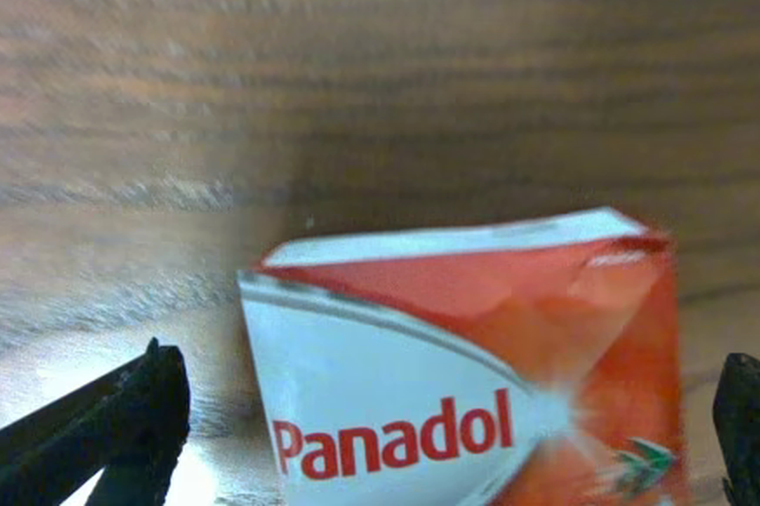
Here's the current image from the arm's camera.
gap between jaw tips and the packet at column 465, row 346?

About 1.8 centimetres from the packet at column 465, row 346.

